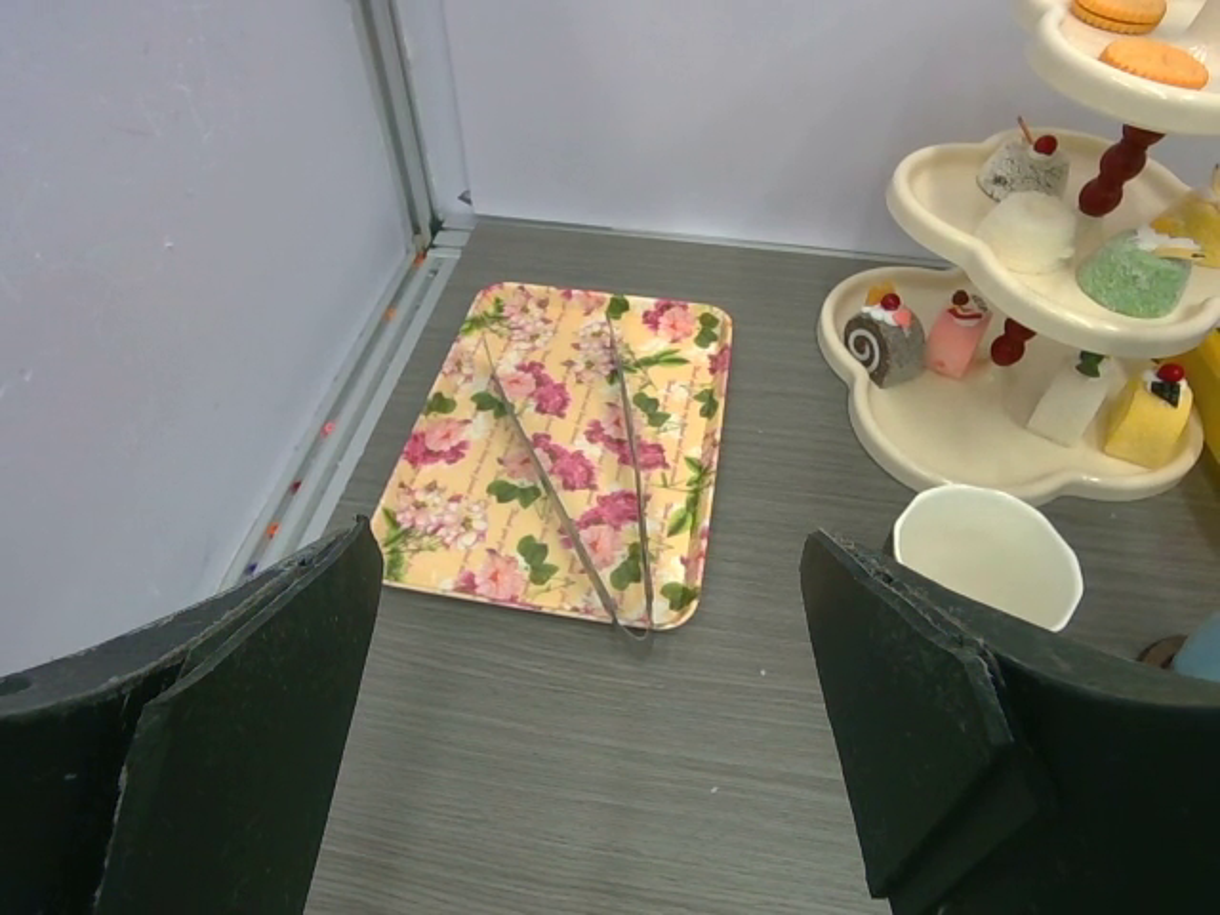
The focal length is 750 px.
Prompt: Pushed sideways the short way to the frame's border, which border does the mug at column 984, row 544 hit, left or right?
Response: right

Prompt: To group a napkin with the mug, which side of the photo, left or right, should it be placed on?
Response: right

